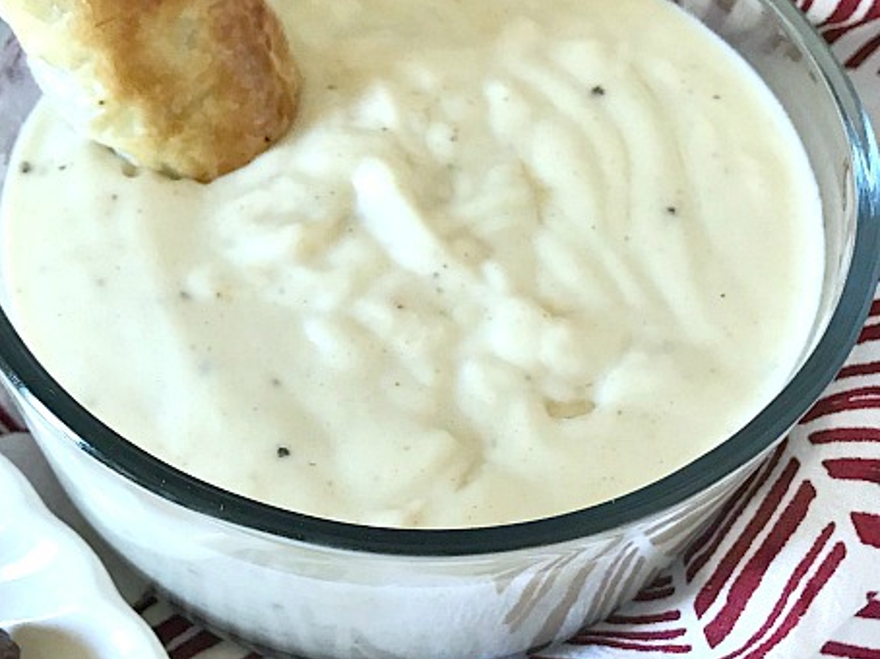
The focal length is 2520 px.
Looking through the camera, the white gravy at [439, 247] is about 38.4 centimetres away.
